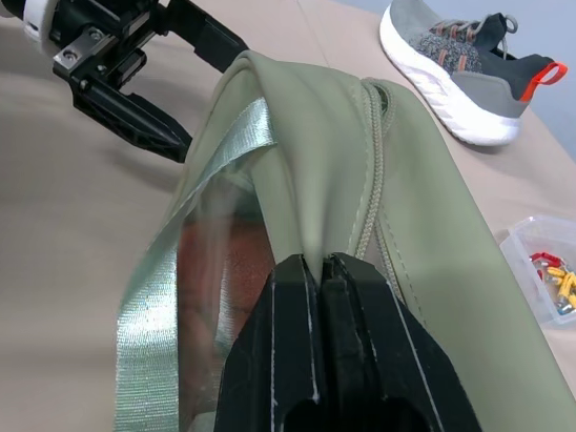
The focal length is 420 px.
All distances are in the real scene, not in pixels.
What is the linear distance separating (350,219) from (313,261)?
24mm

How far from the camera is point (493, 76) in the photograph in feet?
1.580

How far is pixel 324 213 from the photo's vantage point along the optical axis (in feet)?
0.331

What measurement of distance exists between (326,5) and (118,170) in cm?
47.5

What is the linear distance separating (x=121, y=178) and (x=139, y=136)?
65 millimetres

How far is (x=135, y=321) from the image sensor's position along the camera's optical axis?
12.7 centimetres

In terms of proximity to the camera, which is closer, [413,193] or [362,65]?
[413,193]

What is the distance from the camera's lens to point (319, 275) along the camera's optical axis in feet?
0.292

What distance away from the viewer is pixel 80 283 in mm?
229

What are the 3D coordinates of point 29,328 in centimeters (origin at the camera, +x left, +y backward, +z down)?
(13.2, -20.5, 5.8)

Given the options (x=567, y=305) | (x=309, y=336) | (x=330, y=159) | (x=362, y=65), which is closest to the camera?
(x=309, y=336)

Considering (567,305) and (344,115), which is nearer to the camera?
(344,115)

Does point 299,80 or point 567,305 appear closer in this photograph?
point 299,80

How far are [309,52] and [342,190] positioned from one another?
1.468 feet

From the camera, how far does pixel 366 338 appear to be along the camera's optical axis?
0.215 ft

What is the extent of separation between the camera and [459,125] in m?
0.499

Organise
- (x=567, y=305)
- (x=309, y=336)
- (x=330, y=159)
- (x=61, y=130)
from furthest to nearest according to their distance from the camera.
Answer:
1. (x=567, y=305)
2. (x=61, y=130)
3. (x=330, y=159)
4. (x=309, y=336)

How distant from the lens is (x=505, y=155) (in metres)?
0.544

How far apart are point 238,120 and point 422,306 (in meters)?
0.081

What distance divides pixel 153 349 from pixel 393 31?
572 mm

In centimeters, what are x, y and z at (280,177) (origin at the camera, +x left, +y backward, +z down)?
(0.2, -11.6, -1.1)

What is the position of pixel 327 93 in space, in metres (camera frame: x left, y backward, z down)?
(-0.012, -0.133, -0.039)

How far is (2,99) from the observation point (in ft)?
0.918
